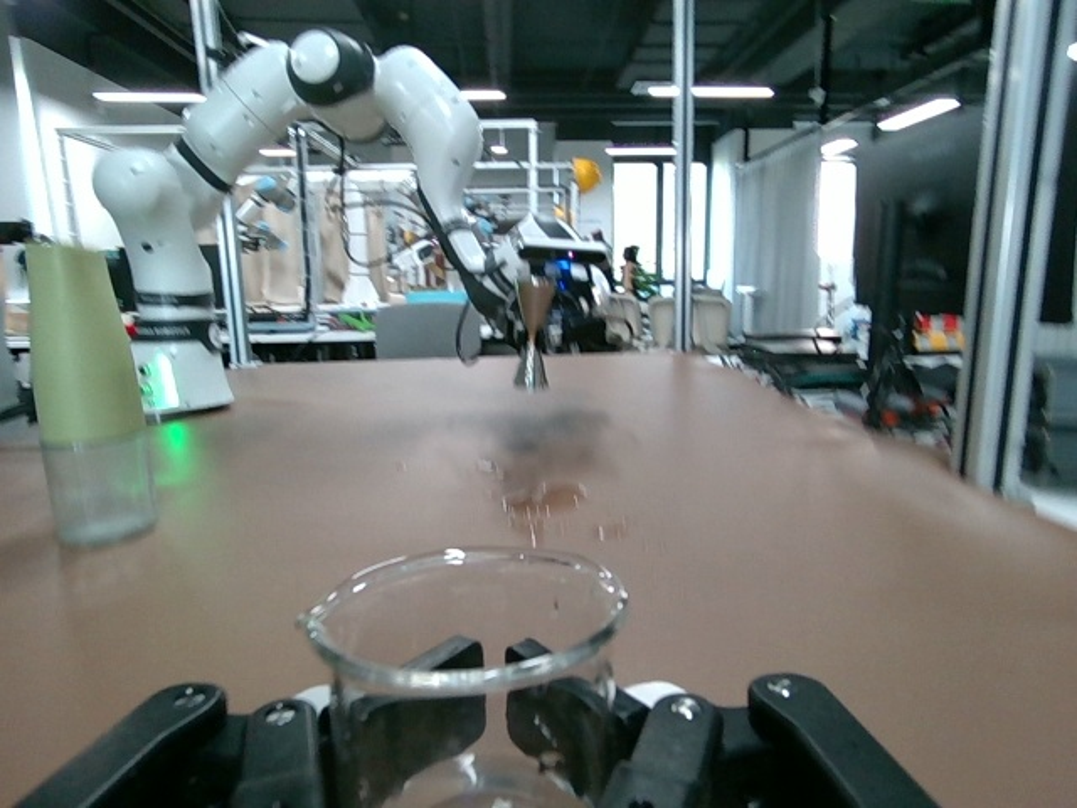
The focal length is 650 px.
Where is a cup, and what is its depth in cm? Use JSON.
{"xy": [522, 724], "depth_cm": 10.2}
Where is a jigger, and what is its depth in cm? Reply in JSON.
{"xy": [532, 293], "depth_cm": 71.3}
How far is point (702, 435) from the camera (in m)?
0.845
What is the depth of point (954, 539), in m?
0.495
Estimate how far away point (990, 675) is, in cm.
32.8
